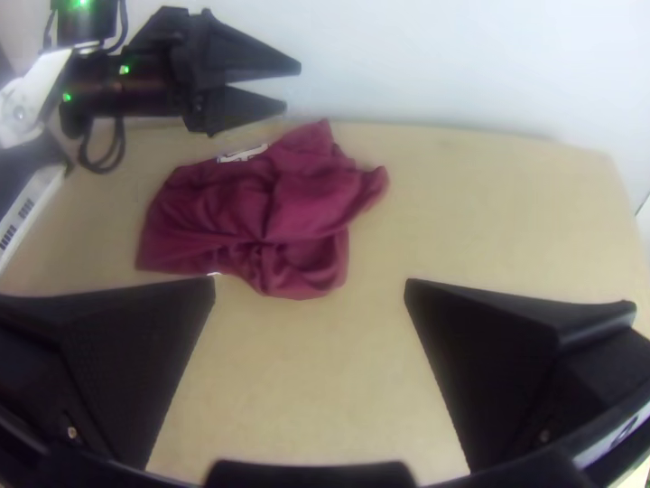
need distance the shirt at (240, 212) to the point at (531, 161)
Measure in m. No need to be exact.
About 0.40 meters, straight-line.
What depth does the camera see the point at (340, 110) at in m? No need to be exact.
0.59 meters from the camera.
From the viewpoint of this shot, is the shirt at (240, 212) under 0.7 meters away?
yes
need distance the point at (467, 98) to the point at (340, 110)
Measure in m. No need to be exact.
Estimated: 0.26 meters.
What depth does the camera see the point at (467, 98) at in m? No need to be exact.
0.48 meters from the camera.
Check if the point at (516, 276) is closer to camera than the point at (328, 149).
yes
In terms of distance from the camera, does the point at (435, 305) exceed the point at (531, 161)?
no
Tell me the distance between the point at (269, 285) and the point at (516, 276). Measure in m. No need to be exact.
I'd say 0.26 meters.
